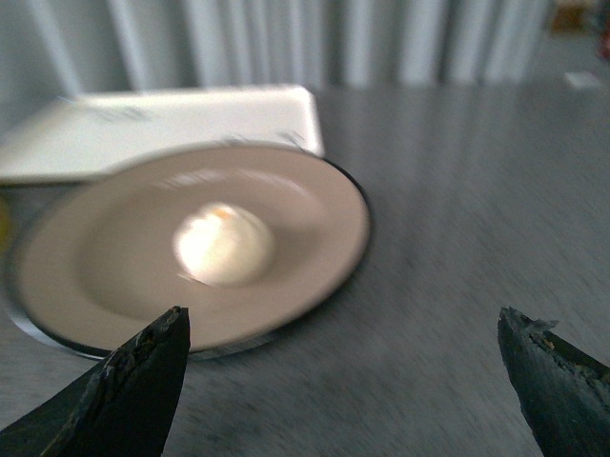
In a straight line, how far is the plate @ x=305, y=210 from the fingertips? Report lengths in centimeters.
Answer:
About 17.8 cm.
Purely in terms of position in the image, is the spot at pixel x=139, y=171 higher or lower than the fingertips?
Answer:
Higher.
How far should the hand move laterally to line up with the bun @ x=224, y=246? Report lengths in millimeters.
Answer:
Left: 54 mm.
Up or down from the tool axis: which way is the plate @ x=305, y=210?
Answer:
Down.
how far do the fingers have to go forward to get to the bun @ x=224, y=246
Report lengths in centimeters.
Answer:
About 10.8 cm.
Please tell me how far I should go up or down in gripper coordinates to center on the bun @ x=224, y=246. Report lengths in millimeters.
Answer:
Down: 45 mm.
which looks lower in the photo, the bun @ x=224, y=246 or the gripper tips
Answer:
The gripper tips.
